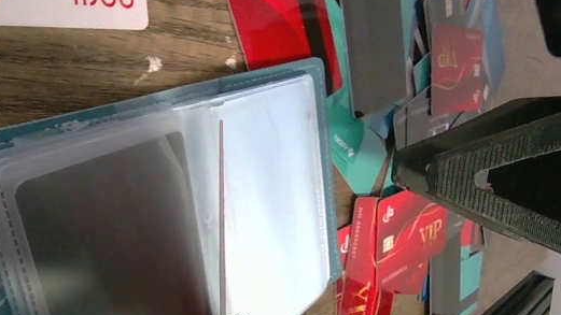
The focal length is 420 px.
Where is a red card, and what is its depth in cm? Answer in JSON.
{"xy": [457, 45], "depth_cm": 27.0}
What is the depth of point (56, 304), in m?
0.096
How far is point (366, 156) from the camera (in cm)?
22.0
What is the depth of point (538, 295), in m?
0.577
